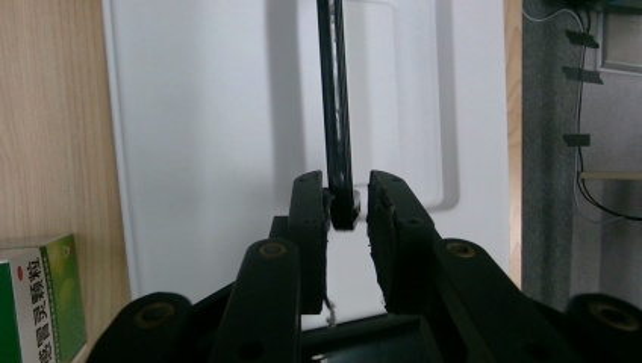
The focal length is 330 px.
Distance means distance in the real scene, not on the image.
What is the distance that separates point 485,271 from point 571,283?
153.4 cm

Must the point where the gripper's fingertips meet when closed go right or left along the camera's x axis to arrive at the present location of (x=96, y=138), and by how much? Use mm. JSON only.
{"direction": "left", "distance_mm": 169}

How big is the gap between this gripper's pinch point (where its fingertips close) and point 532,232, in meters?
1.295

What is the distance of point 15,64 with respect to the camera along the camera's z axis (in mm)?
220

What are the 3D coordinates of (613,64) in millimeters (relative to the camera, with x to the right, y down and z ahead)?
(1109, -446, 1231)

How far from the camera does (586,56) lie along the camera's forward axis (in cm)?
118.9

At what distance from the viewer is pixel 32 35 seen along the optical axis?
0.222 m

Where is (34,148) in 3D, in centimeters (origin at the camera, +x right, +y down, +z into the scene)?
(-19.6, -2.3, 22.4)

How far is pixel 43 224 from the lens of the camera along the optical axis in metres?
0.227

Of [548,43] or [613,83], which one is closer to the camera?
[548,43]

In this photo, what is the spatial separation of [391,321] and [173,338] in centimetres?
9.7

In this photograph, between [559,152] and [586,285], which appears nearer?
[559,152]

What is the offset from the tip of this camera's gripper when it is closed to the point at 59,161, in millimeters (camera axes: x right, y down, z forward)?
(-191, -23, 116)

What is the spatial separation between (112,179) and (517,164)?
0.381 m

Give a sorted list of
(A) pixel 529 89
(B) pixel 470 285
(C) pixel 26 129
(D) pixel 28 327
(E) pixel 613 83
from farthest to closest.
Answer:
(E) pixel 613 83, (A) pixel 529 89, (C) pixel 26 129, (D) pixel 28 327, (B) pixel 470 285

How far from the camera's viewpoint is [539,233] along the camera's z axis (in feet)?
3.836

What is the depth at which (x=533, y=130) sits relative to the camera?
113.2 cm

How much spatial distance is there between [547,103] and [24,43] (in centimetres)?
137.3

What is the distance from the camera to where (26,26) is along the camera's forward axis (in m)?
0.221

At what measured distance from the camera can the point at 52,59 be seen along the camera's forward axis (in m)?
0.225

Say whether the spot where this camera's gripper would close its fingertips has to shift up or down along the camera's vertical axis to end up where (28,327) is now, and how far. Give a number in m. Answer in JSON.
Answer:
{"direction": "down", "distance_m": 0.068}

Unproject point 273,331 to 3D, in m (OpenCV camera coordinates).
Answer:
(-0.007, 0.023, 0.051)

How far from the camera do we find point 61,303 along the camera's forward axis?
0.205 metres

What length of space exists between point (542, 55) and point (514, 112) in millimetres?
1027

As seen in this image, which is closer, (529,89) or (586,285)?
(529,89)

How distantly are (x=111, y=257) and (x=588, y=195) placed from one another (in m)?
1.532

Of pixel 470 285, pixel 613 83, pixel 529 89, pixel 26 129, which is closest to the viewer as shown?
pixel 470 285
